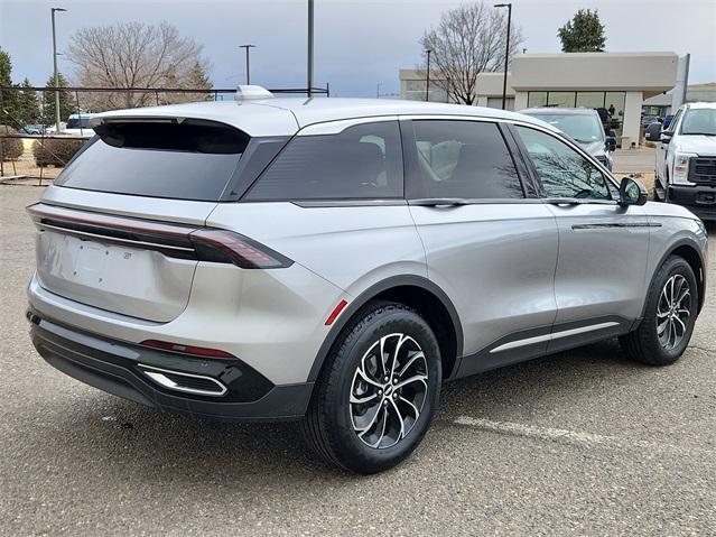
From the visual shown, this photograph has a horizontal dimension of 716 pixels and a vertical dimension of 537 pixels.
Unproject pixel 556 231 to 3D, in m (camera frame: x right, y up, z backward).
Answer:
(1.15, 0.21, -4.04)

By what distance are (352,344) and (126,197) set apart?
1.17 meters

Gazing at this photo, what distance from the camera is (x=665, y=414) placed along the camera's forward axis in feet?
13.4

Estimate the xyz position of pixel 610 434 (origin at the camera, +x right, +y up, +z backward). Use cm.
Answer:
(136, -90, -378)

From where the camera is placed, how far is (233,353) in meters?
2.75

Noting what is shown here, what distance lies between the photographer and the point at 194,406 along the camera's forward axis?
283cm

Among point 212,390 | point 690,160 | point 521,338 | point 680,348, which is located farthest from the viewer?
point 690,160

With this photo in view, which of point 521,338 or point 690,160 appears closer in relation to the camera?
point 521,338

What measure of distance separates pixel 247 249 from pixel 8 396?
230cm

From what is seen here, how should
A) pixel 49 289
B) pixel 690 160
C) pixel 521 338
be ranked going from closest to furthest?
pixel 49 289
pixel 521 338
pixel 690 160

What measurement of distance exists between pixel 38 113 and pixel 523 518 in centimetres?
1933

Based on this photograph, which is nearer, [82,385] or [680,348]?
[82,385]

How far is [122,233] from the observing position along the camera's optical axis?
2.91 metres

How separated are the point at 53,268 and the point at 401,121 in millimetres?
1828

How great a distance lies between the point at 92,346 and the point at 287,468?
1068 mm

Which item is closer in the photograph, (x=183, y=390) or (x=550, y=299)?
(x=183, y=390)

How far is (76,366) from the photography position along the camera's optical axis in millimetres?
3128

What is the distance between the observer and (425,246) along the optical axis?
131 inches

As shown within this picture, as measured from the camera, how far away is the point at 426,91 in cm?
5703

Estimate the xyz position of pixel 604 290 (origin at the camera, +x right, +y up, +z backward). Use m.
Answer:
(1.55, -0.14, -4.39)

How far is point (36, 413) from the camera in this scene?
3.91m

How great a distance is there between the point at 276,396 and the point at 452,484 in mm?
960

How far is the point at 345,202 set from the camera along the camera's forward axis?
124 inches
